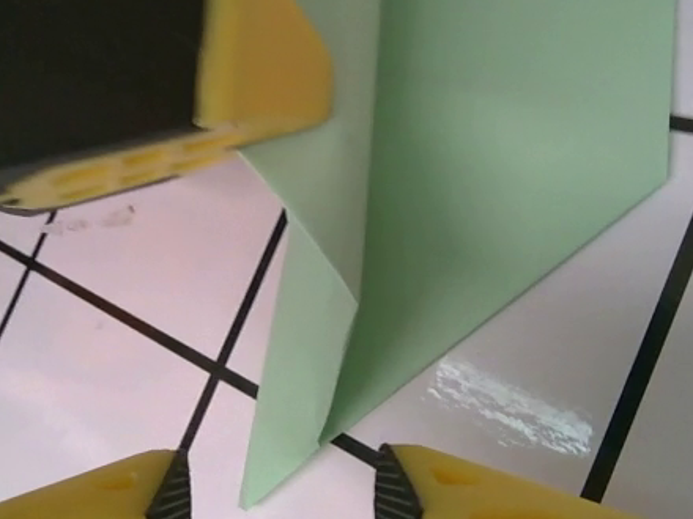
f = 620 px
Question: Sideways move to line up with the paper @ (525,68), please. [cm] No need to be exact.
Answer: Right 6 centimetres

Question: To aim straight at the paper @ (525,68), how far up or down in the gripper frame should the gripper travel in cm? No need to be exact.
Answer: Up 4 centimetres

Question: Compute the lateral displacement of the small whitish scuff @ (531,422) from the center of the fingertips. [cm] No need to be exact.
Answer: Right 6 centimetres

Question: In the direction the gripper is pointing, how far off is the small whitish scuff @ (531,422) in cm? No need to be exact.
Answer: Around 4 centimetres

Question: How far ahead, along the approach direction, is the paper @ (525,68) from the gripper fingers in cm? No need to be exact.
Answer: Around 10 centimetres

